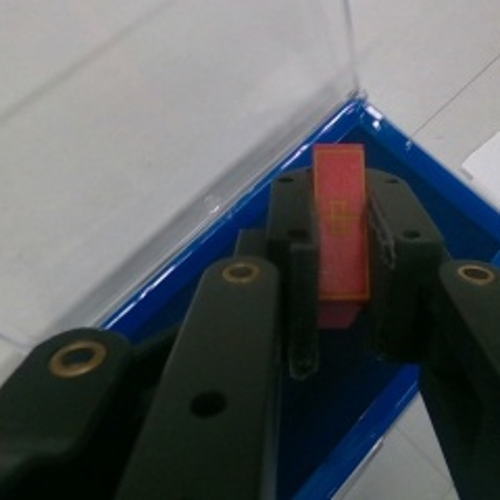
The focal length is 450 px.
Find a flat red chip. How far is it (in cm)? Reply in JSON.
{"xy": [340, 238], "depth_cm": 10.4}
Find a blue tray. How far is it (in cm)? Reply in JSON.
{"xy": [473, 223], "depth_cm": 15.4}
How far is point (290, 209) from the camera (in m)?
0.098
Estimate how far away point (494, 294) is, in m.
0.075
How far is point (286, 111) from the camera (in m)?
0.180
